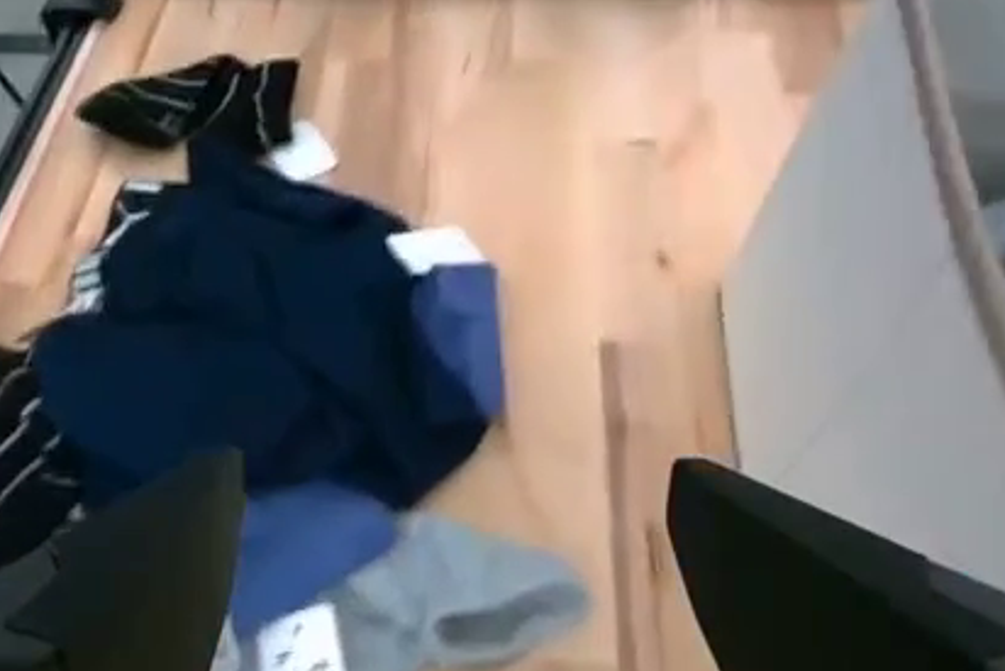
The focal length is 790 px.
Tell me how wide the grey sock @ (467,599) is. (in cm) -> 6.5
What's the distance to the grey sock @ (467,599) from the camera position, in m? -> 0.325
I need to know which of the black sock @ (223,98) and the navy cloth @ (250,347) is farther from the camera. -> black sock
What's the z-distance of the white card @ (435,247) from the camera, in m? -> 0.449
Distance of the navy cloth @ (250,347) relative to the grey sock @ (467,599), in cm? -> 15.4
